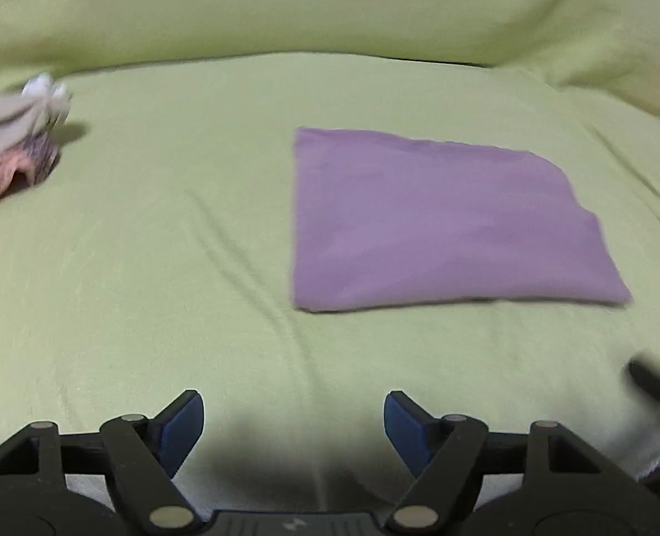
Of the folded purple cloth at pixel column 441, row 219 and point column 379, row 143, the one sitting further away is point column 379, row 143.
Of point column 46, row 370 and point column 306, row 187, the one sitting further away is point column 306, row 187.
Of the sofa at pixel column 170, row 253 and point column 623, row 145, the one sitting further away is point column 623, row 145.
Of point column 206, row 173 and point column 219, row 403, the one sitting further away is point column 206, row 173.
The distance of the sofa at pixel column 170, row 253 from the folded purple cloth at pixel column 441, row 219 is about 19.7 cm.
